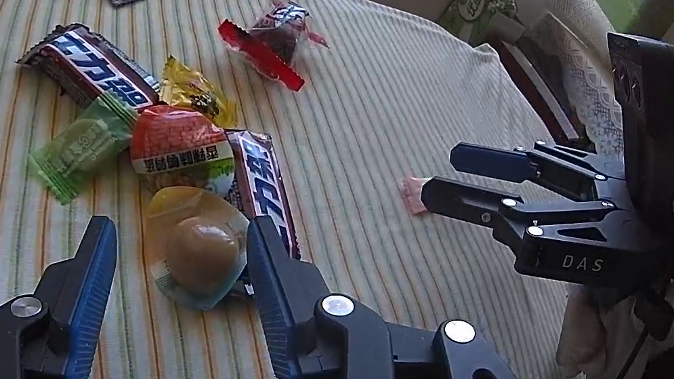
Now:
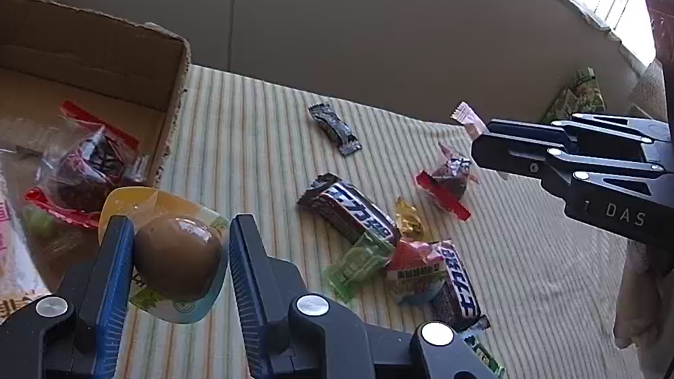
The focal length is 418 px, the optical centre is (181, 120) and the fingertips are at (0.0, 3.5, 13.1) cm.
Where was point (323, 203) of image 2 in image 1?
[45, 58]
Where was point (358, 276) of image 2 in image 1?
[83, 162]
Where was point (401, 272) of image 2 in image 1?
[149, 159]
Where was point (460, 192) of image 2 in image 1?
[288, 52]
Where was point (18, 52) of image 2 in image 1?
out of view
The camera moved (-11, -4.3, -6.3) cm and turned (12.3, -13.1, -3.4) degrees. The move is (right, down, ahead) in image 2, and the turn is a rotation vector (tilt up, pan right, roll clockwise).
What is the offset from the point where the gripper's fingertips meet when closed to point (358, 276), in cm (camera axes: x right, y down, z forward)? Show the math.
Same point in image 1: (83, 162)
Lens distortion: too large to triangulate
Depth ≈ 22.2 cm
Right of the camera ≈ 10.6 cm
Down from the camera ≈ 9.4 cm
Offset = (right, down, depth) - fingertips = (10.6, 9.4, 22.2) - (0.0, 3.5, 13.1) = (10.6, 5.9, 9.1) cm
Between the fingers? no
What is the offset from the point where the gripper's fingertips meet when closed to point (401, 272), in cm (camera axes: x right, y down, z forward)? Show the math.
Same point in image 1: (149, 159)
Lens distortion: too large to triangulate
Depth ≈ 21.7 cm
Right of the camera ≈ 13.4 cm
Down from the camera ≈ 9.3 cm
Offset = (right, down, depth) - fingertips = (13.4, 9.3, 21.7) - (0.0, 3.5, 13.1) = (13.4, 5.8, 8.6) cm
Between the fingers? no
